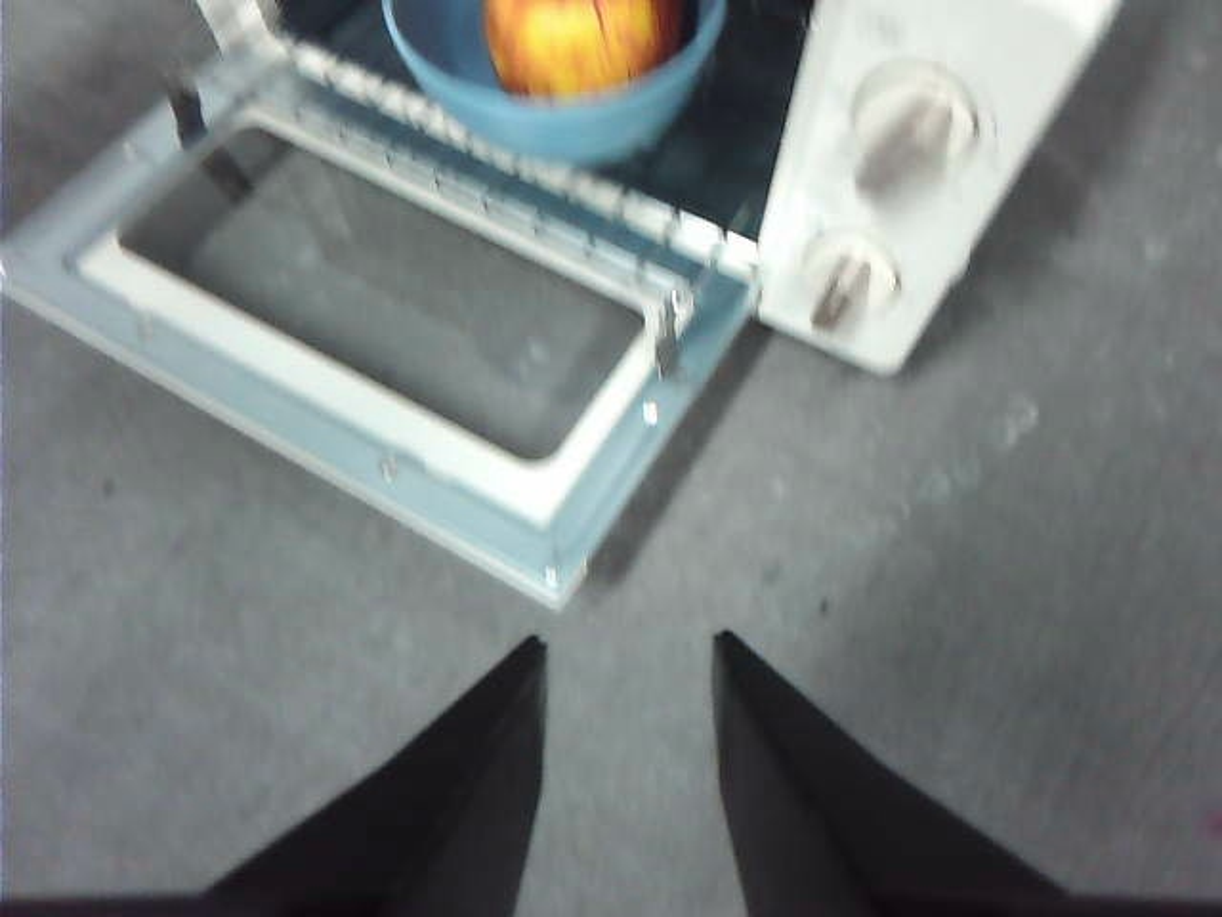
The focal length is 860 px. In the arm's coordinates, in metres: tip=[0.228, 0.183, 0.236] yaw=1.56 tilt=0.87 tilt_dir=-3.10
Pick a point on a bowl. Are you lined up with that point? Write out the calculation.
Bowl: at (575, 127)
Where the gripper would land if lowered vertically: (653, 825)
Offset right in the picture: about -0.024 m
Offset up in the picture: about 0.207 m
Picture right, in the arm's axes = (cos(yaw), sin(yaw)) = (cos(1.56), sin(1.56)) = (0.011, 1.000)
Picture up, in the arm's axes = (-sin(yaw), cos(yaw)) = (-1.000, 0.011)
Move = offset right * picture right + offset up * picture up = -0.024 * (0.011, 1.000) + 0.207 * (-1.000, 0.011) = (-0.207, -0.022) m
Target = tip + move = (0.228, 0.183) + (-0.207, -0.022) = (0.021, 0.161) m
Length of the move = sqrt((-0.207)^2 + (-0.022)^2) = 0.208 m
Lined up (within 0.02 m)? 0.208 >= 0.02, so no
